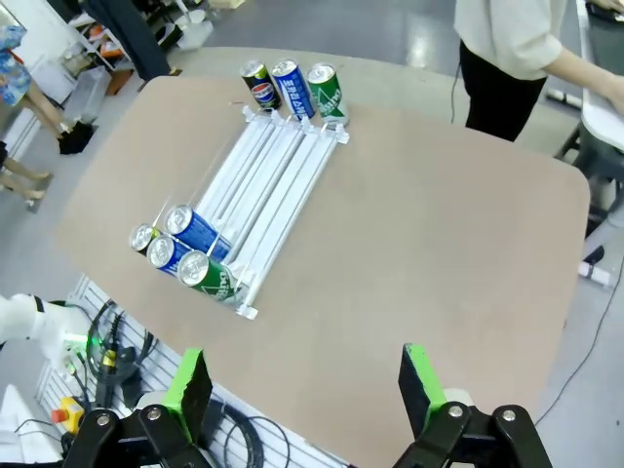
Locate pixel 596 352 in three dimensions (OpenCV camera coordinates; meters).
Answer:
(1.177, 0.455, 1.083)

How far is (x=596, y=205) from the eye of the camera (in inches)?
49.15

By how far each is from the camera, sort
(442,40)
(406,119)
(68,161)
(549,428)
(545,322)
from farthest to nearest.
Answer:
(68,161) > (442,40) > (549,428) > (406,119) > (545,322)

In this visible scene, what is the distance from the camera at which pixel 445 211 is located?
549 mm

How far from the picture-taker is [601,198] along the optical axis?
4.110 ft

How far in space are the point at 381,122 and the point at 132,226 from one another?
1.913ft

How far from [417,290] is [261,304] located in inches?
9.95

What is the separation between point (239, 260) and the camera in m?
0.611

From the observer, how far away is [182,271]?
47.5cm

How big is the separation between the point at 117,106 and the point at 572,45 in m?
3.469

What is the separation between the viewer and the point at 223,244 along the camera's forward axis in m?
0.602

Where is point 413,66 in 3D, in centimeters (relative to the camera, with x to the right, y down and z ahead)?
(58.6, -101.8, 182.4)

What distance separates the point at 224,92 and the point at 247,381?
26.29 inches

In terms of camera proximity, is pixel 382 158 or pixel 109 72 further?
pixel 109 72

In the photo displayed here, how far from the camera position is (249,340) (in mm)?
562

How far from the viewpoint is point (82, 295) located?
2.964 ft

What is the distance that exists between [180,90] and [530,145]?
1.548 meters

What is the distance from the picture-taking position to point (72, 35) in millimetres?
2758

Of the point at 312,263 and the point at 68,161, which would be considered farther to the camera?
the point at 68,161

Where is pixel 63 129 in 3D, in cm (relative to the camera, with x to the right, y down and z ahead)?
(-211.5, -96.7, 238.6)

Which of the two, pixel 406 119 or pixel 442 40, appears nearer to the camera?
pixel 406 119

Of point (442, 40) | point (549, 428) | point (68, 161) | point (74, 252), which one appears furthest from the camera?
point (68, 161)

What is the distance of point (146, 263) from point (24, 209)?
9.981 feet
